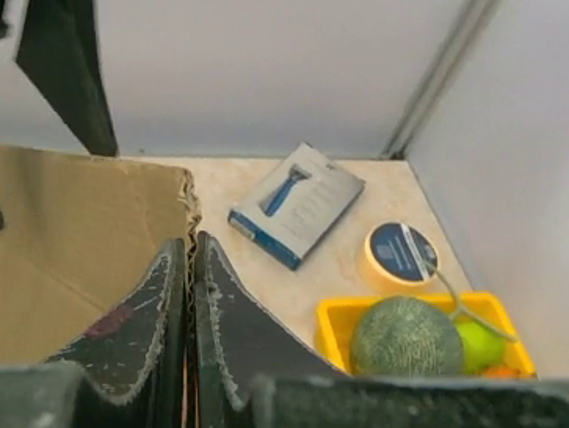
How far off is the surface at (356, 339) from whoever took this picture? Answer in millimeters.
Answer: 698 millimeters
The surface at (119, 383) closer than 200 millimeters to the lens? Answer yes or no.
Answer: yes
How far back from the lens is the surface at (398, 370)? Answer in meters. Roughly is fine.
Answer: 0.66 meters
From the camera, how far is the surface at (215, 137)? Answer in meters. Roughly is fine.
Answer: 0.95 meters
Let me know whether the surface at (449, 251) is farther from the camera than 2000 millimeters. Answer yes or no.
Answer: no
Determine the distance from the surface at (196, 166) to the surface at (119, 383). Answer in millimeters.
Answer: 834 millimeters
